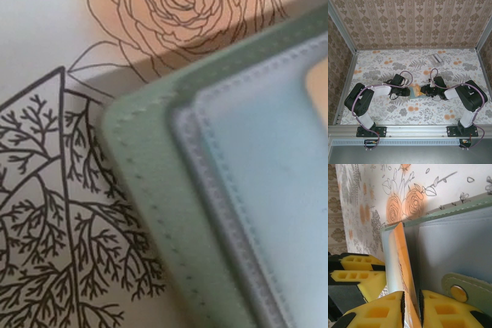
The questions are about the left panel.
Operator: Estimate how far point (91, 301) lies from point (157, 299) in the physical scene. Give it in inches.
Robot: 0.5 in
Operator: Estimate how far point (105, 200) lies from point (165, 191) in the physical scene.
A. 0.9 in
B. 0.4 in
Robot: B.
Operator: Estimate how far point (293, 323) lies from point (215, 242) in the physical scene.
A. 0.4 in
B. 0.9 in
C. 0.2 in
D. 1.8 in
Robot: B.
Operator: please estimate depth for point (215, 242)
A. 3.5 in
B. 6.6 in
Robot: A.
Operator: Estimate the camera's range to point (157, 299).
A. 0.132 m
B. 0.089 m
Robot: B.
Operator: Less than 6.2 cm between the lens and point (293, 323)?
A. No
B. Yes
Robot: A.
